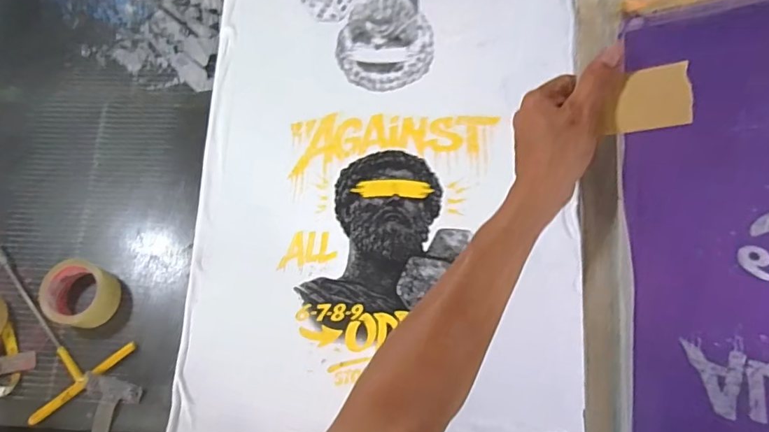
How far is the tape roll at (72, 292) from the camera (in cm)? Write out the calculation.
Edge pixels: (38, 294), (123, 294)
Actual span ≈ 12.6 cm
Span in the image = 123 - 38 = 85 px
Focal length ≈ 480 px
Depth = focal length * actual span / span in the image = 480 * 12.6 / 85 = 71.2 cm
